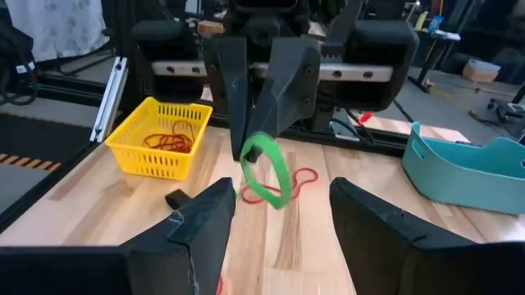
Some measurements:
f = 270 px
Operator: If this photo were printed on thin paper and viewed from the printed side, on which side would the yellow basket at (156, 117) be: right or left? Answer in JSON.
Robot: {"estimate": "left"}
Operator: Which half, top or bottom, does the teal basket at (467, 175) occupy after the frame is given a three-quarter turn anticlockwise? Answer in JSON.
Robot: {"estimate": "bottom"}
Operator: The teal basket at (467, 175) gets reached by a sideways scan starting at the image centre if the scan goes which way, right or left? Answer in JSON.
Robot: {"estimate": "right"}
